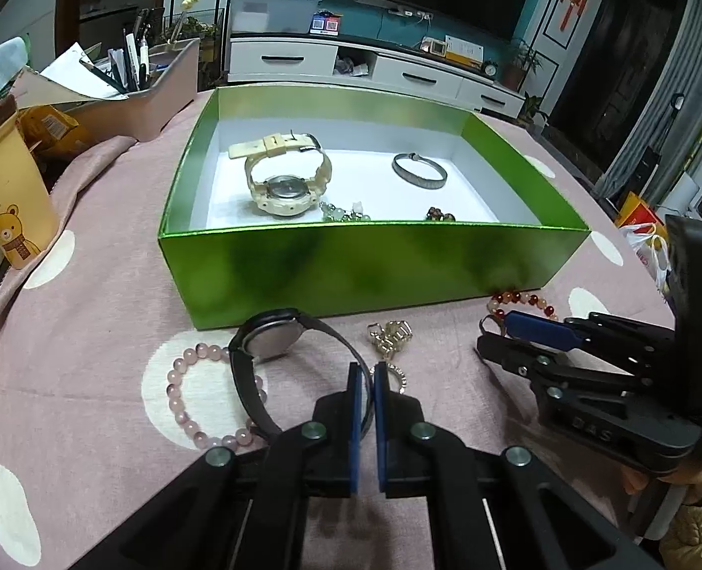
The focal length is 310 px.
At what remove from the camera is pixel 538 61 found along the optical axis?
65.46 inches

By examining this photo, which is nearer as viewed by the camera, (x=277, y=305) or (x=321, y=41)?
(x=277, y=305)

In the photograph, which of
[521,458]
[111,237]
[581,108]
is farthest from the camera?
[581,108]

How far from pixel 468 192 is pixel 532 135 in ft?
9.099

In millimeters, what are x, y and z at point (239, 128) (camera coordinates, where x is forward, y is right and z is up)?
(256, -109, 152)

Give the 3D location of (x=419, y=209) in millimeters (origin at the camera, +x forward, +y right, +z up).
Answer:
(267, 62, 68)

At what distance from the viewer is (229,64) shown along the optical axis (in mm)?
1283

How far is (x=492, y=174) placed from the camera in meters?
0.282

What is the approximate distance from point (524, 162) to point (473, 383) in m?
0.207

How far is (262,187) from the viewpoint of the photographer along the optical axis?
0.218m

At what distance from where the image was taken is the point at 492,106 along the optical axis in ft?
5.853

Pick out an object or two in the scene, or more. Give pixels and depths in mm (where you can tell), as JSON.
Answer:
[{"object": "black watch", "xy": [272, 340], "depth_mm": 137}, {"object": "pen organiser", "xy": [147, 96], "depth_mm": 237}, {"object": "gold trinket", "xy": [390, 336], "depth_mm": 170}, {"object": "cream watch", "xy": [286, 176], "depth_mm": 233}, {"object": "green box", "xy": [365, 264], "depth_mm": 149}, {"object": "yellow bear cup", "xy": [12, 196]}]

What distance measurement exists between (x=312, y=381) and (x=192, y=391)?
66 millimetres

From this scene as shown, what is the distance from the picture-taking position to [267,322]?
0.420ft

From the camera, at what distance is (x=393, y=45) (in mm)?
1485

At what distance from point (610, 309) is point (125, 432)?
1.406 feet

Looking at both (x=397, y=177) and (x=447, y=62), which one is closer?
(x=397, y=177)

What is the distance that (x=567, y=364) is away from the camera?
19.2 cm
